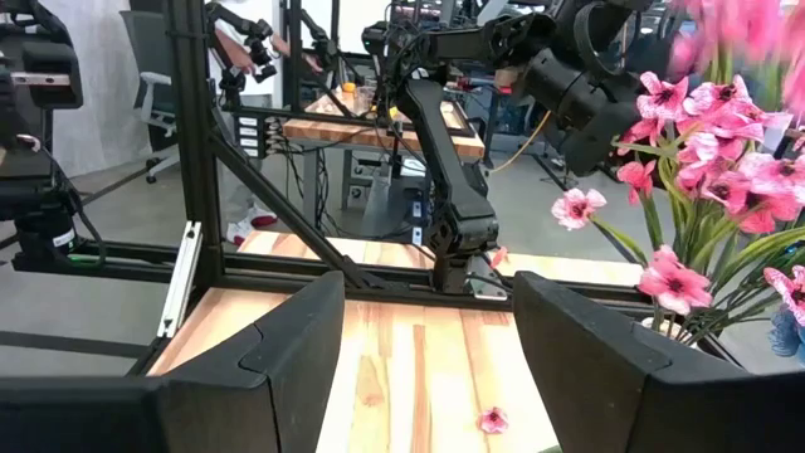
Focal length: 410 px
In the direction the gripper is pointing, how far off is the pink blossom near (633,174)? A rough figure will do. Close to 18 centimetres.
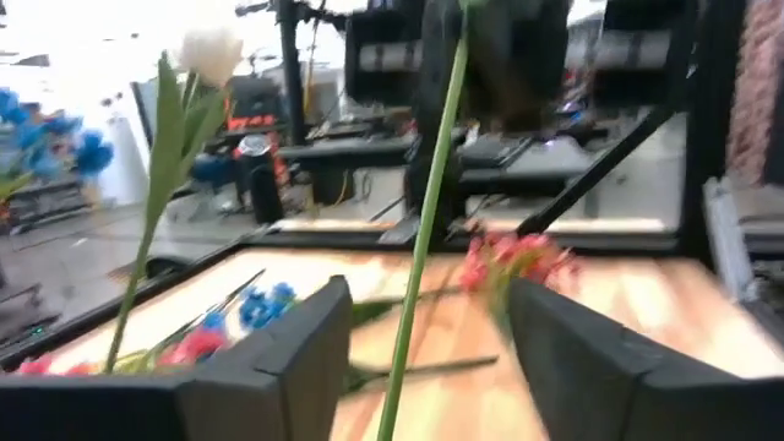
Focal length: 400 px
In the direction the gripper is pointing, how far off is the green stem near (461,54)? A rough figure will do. Close to 8 centimetres.
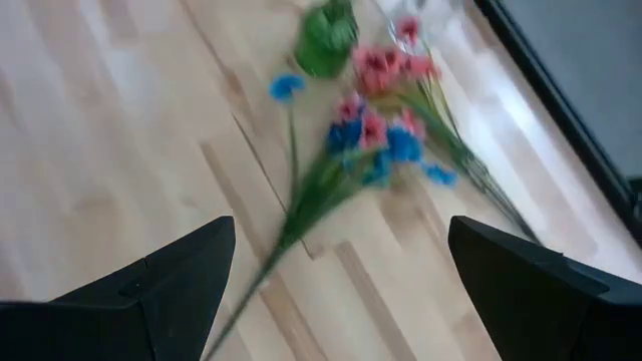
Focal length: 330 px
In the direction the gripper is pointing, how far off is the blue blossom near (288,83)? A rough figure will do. Close to 28 centimetres.
